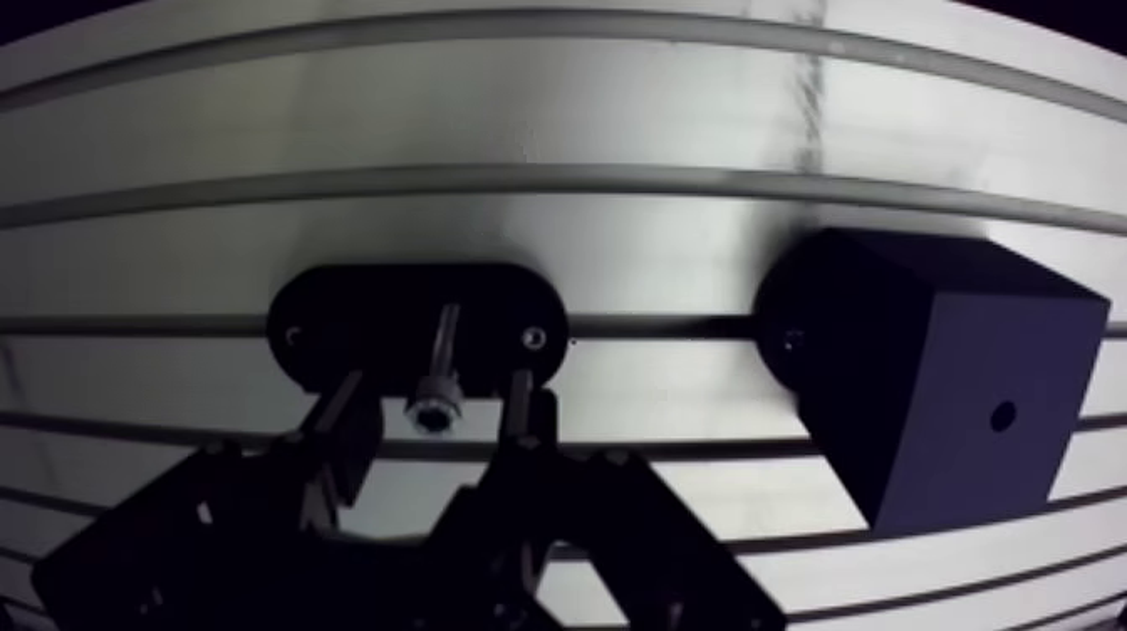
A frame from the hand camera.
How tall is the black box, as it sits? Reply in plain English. I'd say 7.1 cm.
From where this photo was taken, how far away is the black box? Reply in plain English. Its depth is about 14.9 cm.
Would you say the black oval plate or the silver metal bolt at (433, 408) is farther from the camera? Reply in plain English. I think the black oval plate.
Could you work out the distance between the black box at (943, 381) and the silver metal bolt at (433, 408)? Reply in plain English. approx 13.7 cm
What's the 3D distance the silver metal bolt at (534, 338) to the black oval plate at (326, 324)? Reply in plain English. Around 6.9 cm, point to point.
